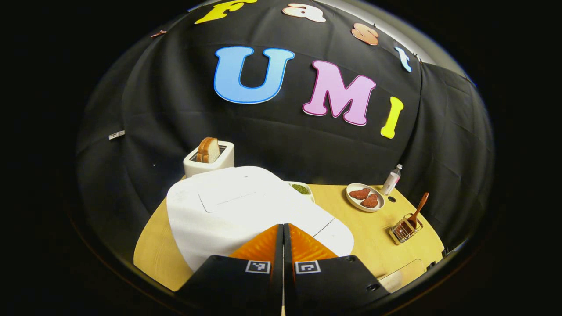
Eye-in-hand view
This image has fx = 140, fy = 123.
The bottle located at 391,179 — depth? It's about 54.6 centimetres away.
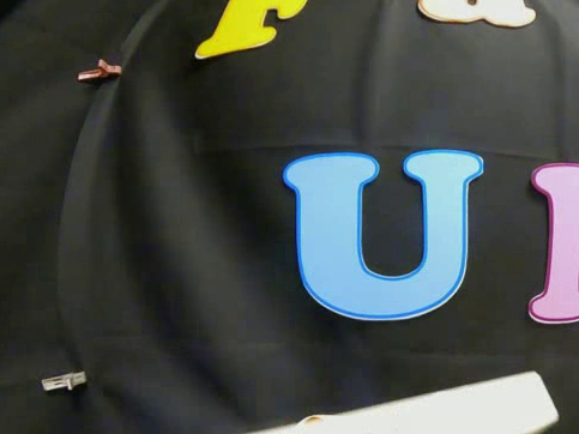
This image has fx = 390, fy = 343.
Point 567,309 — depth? It's about 46.8 centimetres away.
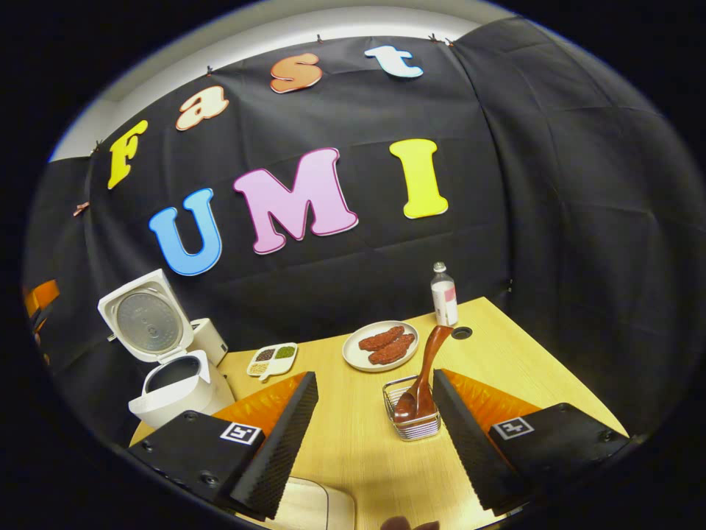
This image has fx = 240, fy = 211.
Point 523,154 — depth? It's about 58.1 centimetres away.
